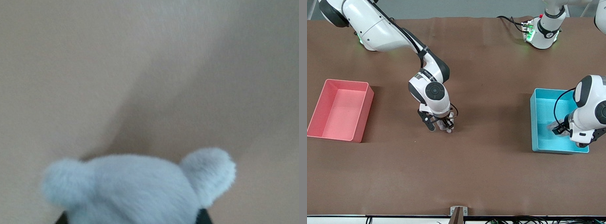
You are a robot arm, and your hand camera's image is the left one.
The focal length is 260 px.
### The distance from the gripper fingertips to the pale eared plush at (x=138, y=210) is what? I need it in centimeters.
approximately 3.8 centimeters

